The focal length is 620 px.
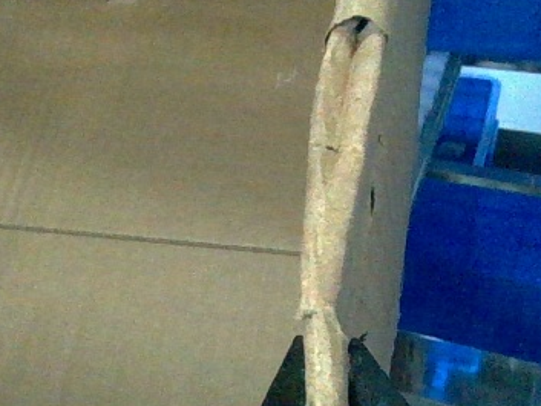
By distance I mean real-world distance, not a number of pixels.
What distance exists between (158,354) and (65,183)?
10.9 centimetres

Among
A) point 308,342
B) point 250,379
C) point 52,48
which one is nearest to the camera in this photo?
point 308,342

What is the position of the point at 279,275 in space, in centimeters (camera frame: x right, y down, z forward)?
(0.4, 3.2, 27.6)

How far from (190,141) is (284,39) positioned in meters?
0.075

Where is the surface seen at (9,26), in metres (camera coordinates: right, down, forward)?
(-0.160, -0.108, 0.376)

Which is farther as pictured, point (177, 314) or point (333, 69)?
point (177, 314)

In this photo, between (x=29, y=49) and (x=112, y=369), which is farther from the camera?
(x=29, y=49)

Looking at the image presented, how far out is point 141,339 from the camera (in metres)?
0.275

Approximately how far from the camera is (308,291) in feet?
0.258

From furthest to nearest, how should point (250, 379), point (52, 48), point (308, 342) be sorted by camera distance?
1. point (52, 48)
2. point (250, 379)
3. point (308, 342)

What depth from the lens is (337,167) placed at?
83 millimetres

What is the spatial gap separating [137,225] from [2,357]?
0.088 metres

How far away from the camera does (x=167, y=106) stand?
0.328 meters

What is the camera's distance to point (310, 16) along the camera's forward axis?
33.1 centimetres

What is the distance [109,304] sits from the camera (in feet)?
0.935

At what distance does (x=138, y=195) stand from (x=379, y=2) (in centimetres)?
22.9

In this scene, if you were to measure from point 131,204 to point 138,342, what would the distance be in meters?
0.070

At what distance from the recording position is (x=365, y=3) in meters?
0.095

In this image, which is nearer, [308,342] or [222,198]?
[308,342]

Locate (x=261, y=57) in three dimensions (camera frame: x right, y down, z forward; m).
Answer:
(-0.005, -0.078, 0.328)

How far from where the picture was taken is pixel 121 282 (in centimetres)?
28.8

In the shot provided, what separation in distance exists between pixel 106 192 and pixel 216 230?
0.065m

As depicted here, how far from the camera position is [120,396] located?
0.875 feet
